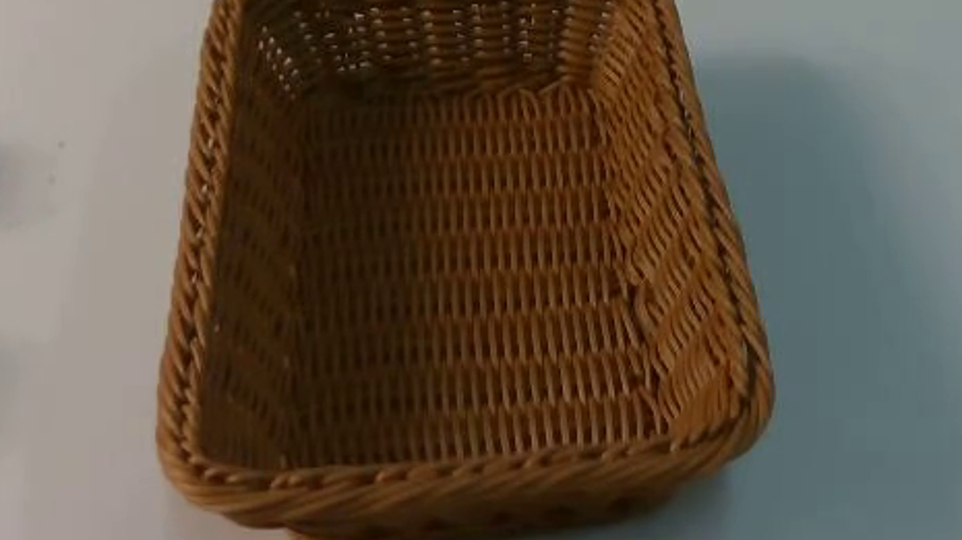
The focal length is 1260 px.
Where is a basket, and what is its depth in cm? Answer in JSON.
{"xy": [452, 247], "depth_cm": 53.4}
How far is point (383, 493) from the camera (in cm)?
38.5
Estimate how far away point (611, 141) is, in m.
0.57
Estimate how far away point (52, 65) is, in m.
0.62
